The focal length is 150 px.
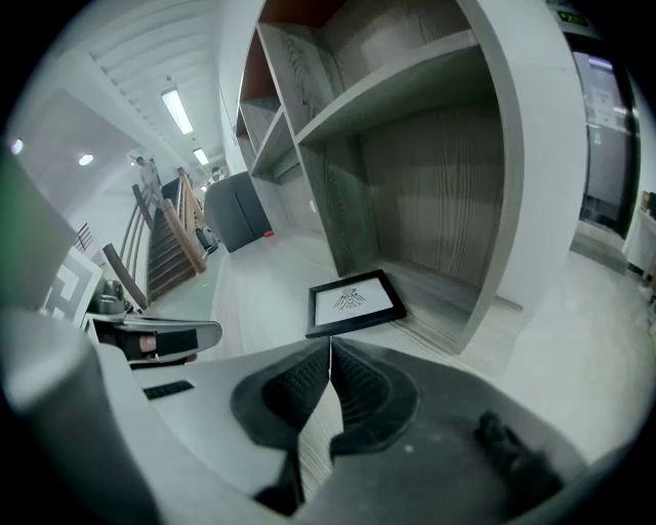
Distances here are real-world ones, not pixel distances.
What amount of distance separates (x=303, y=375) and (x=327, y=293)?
0.696 feet

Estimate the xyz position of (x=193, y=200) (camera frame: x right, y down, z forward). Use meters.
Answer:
(-3.252, -1.462, 2.784)

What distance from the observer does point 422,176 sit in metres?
0.20

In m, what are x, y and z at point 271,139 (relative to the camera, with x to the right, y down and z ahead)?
(-0.144, -0.293, 0.299)

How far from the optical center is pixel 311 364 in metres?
0.08

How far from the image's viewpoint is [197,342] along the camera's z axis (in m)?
0.11

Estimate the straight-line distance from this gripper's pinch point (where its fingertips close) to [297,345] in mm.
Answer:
20

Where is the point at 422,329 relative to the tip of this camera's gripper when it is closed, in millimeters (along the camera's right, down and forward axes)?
(132, 39, 77)

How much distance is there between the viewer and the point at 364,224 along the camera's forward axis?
1.071 ft

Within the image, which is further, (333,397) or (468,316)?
(468,316)

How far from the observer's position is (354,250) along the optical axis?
1.095 ft

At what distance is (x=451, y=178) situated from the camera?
16.9cm

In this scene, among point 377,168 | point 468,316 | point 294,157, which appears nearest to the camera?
point 468,316

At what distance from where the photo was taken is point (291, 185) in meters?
0.63

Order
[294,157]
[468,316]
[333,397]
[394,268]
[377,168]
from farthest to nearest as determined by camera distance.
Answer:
[294,157]
[394,268]
[377,168]
[468,316]
[333,397]

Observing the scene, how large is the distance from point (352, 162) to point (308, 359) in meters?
0.31

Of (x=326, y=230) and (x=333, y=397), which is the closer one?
(x=333, y=397)

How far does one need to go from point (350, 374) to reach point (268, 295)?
316mm

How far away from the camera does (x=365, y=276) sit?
298 mm

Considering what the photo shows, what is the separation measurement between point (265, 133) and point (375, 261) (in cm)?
52.6

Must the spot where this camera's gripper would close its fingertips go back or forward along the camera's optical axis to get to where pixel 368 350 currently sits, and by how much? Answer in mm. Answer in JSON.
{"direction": "back", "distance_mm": 20}

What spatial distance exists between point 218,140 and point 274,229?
4112mm

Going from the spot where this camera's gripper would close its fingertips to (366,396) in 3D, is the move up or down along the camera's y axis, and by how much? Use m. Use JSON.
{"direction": "down", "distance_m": 0.021}

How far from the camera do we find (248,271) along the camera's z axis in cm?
50.9

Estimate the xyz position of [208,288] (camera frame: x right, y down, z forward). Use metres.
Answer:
(-1.499, 0.321, 1.589)

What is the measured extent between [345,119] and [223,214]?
0.87 metres
